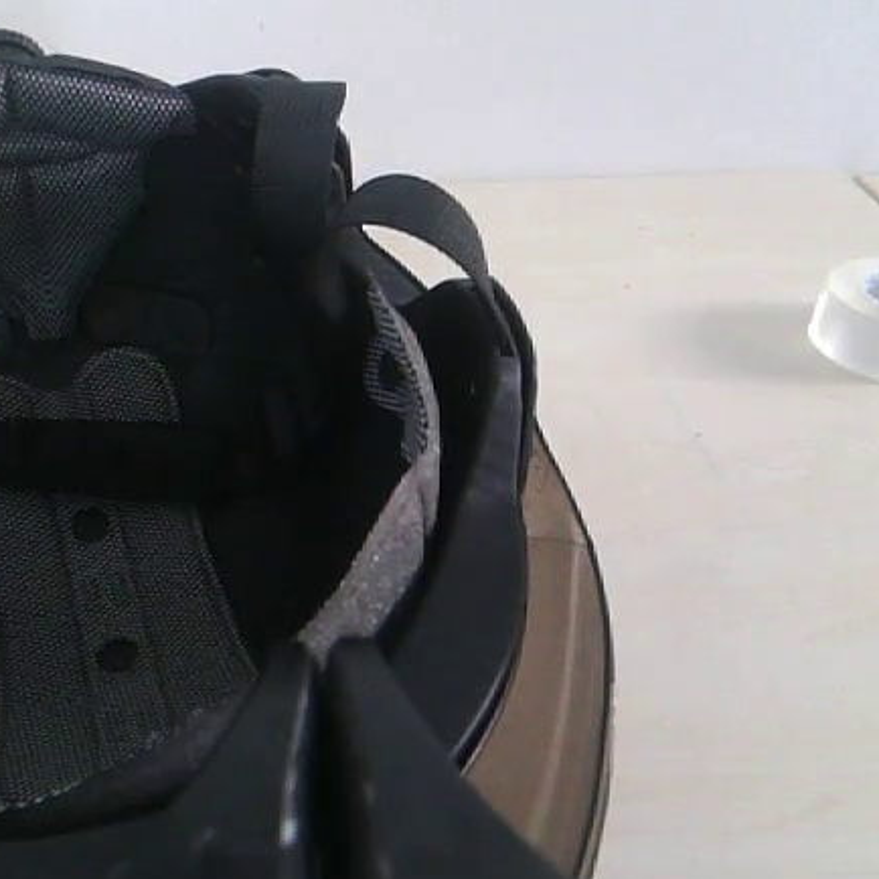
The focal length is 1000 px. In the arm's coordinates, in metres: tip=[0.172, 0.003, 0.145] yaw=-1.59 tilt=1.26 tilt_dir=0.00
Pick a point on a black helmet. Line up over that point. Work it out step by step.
Black helmet: at (108, 541)
Going straight down, the gripper lands: below the picture
Offset right in the picture ≈ -0.076 m
Offset up in the picture ≈ 0.175 m
Picture right, in the arm's axes = (cos(yaw), sin(yaw)) = (cos(-1.59), sin(-1.59)) = (-0.019, -1.000)
Picture up, in the arm's axes = (-sin(yaw), cos(yaw)) = (1.000, -0.019)
Move = offset right × picture right + offset up × picture up = -0.076 × (-0.019, -1.000) + 0.175 × (1.000, -0.019) = (0.176, 0.073) m
Target = tip + move = (0.172, 0.003) + (0.176, 0.073) = (0.348, 0.076) m
Length of the move = √(0.176² + 0.073²) = 0.191 m
Lined up before moving (within 0.02 m)? 0.191 ≥ 0.02, so no
